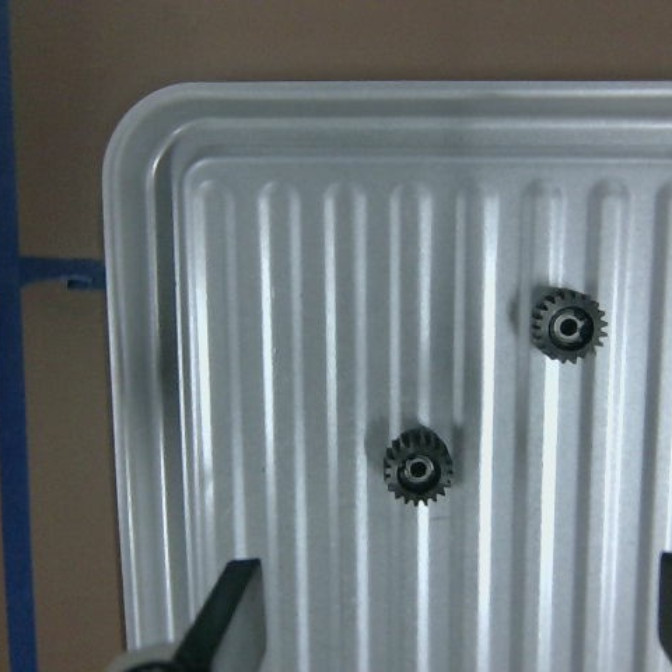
Input: How far do I need to slide sideways to line up with the ribbed metal tray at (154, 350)?
a) 9 cm to the left
b) 9 cm to the right
Output: a) 9 cm to the left
Input: If the end effector travels 8 cm straight along where it's pointed, does it stop short of the ribbed metal tray?
a) Yes
b) No
Output: b) No
